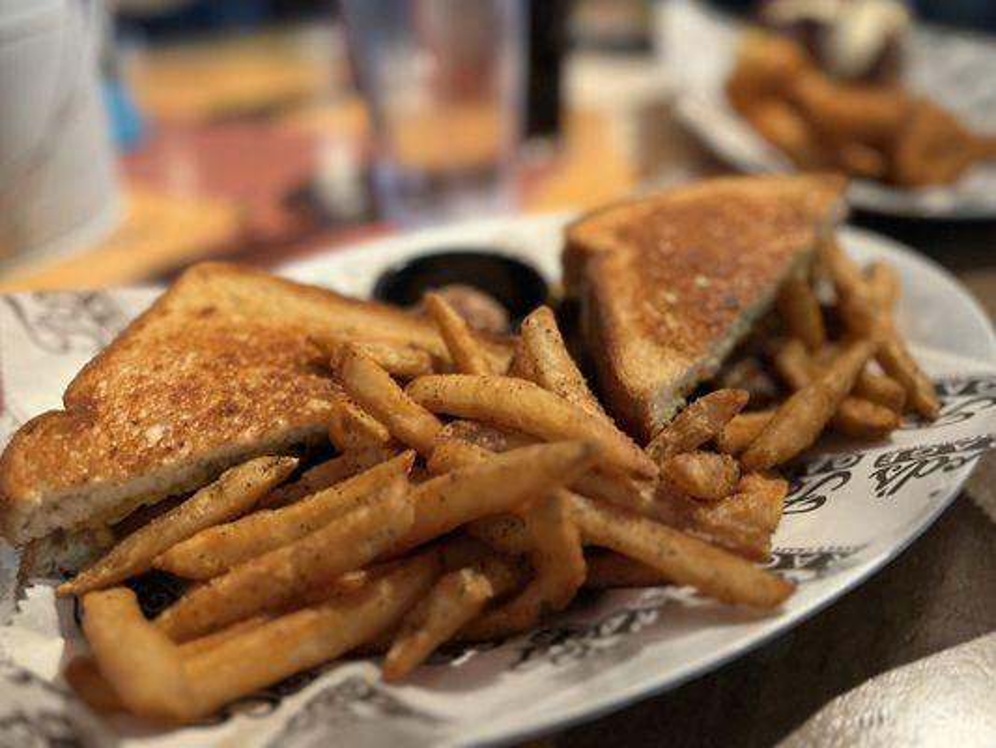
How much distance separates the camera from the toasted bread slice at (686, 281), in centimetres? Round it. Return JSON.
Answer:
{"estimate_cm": 47}
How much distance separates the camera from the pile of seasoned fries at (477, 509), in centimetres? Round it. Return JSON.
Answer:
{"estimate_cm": 34}
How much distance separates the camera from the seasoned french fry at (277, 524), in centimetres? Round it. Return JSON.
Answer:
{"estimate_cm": 36}
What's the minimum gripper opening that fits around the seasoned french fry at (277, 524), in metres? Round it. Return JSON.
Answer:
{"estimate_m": 0.01}
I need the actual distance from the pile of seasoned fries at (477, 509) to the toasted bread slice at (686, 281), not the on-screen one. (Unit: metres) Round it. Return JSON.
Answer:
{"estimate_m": 0.15}
